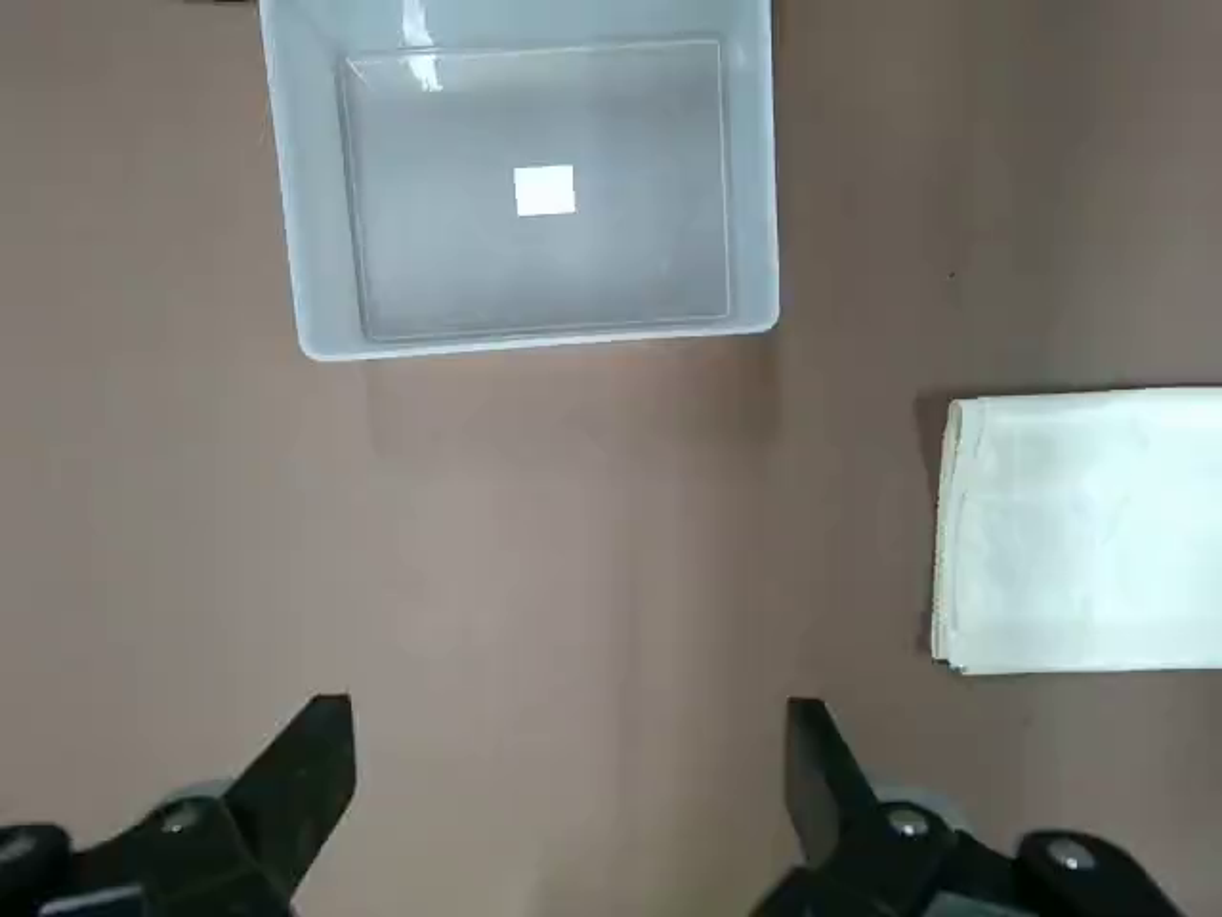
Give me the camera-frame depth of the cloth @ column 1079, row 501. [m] 0.609 m
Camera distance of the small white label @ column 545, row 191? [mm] 578 mm
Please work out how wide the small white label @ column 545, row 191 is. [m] 0.045 m
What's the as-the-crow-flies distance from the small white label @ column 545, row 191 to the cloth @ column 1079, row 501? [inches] 19.8 in
